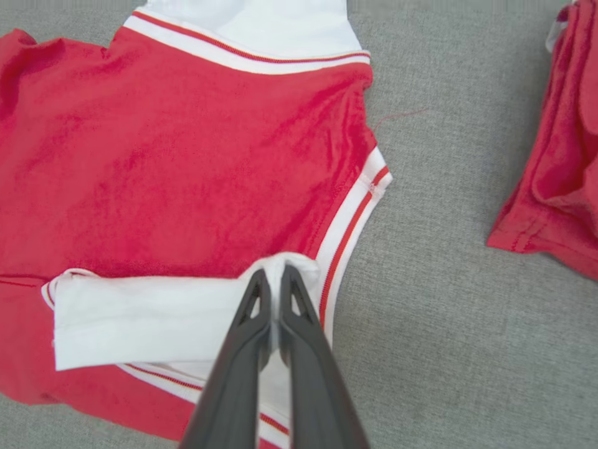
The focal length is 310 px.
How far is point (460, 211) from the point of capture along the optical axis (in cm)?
16.5

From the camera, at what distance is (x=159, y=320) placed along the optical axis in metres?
0.125

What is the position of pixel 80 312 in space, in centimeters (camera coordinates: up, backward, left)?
(-3.8, -12.3, 9.6)

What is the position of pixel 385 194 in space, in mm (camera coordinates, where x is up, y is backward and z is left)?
(15, -170, -45)

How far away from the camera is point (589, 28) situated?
15.0 cm

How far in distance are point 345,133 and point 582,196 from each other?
10.0cm

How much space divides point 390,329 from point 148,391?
0.129m

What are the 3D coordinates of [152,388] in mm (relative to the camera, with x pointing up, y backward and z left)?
(-84, -145, 75)

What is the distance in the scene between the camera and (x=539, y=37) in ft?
0.628

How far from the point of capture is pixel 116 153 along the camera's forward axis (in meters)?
0.173

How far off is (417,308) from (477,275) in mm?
34

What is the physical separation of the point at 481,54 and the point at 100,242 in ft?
0.800

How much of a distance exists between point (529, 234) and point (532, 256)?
0.054ft

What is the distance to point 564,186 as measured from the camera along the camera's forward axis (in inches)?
5.23

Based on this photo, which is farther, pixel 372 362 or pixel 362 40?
pixel 362 40

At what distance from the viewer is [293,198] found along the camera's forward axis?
0.548ft

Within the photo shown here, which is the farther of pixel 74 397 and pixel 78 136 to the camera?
pixel 78 136

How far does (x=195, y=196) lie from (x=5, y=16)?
25.1cm

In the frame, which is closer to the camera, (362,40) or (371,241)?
(371,241)

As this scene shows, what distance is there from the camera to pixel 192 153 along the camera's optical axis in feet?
0.570

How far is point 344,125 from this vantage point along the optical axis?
0.166 m
